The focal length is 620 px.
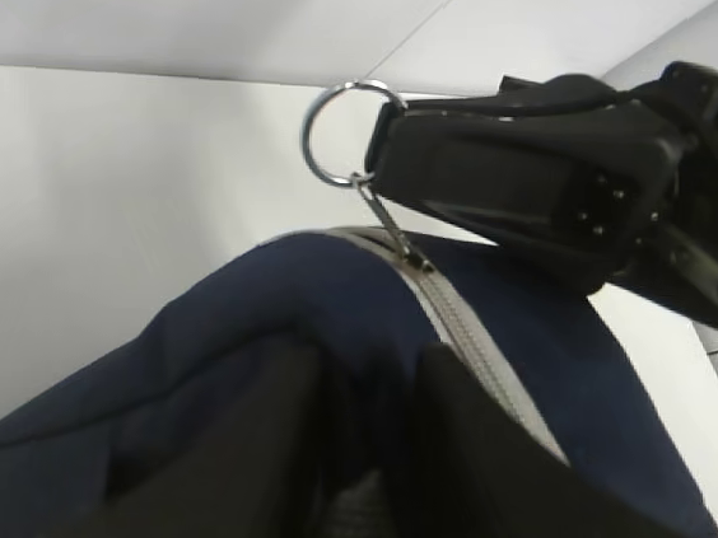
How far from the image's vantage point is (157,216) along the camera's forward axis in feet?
1.13

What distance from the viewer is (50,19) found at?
31.0 cm

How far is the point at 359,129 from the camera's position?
1.579 ft

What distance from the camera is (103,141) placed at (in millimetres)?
341

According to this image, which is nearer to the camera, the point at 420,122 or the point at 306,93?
the point at 420,122

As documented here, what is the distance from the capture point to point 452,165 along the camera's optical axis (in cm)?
16.2

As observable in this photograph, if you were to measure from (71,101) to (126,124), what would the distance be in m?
0.03

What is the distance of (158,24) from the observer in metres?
0.34

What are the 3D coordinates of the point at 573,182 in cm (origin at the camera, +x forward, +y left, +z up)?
(16.3, -5.6, 2.3)

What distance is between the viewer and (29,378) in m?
0.27

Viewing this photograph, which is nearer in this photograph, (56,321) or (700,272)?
(700,272)

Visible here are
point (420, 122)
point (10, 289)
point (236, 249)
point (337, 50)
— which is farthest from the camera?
point (337, 50)

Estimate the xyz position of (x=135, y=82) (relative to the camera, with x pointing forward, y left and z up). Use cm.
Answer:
(36.8, 13.2, 11.1)

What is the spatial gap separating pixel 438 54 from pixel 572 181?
0.38 meters

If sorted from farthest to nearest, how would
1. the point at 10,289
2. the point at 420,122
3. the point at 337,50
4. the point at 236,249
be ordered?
1. the point at 337,50
2. the point at 236,249
3. the point at 10,289
4. the point at 420,122

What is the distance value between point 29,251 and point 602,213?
0.831 feet

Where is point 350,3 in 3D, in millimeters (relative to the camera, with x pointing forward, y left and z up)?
(393, 5, 170)

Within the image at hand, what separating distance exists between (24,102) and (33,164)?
0.04 metres

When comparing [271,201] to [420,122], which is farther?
[271,201]

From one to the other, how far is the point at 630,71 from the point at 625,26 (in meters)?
0.12

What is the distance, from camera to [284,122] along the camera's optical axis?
43.3cm

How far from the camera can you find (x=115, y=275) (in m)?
0.32

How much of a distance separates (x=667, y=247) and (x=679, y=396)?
53.7cm
